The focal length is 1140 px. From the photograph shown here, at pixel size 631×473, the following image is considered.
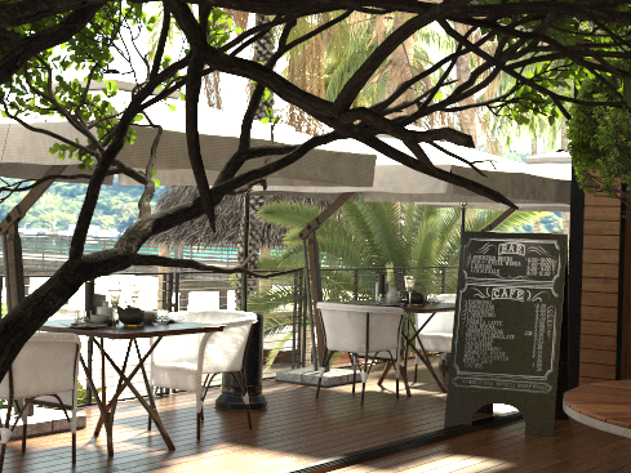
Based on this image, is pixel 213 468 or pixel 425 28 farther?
pixel 425 28

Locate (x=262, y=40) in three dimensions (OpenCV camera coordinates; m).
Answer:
(-0.78, -2.90, 16.89)

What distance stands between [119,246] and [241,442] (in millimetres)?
5565

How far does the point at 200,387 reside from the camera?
7388 mm

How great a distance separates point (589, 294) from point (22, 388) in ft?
16.3

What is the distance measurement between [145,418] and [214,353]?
0.99m

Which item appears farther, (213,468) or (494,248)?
(494,248)

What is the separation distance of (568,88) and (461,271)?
613 centimetres

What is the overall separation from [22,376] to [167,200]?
21365 mm

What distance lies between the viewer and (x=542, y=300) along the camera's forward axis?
807 cm

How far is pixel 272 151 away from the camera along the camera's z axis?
223 centimetres

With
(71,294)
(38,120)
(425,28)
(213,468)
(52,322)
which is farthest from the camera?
(425,28)

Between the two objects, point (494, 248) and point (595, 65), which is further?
point (494, 248)

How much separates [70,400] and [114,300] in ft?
2.08

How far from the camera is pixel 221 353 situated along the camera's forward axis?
751cm

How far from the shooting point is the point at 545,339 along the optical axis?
7995 millimetres

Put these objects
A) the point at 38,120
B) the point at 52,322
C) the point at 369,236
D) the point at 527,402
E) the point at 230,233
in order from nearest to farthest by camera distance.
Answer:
the point at 38,120, the point at 52,322, the point at 527,402, the point at 369,236, the point at 230,233

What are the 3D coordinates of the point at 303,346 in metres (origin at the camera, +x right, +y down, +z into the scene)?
(-0.11, 1.02, 10.70)

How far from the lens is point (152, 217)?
198 cm

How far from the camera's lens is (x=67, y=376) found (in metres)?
6.50

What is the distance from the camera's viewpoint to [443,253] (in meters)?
16.5

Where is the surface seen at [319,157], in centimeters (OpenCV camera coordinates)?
(2, -47, 689)

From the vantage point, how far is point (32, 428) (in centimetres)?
730
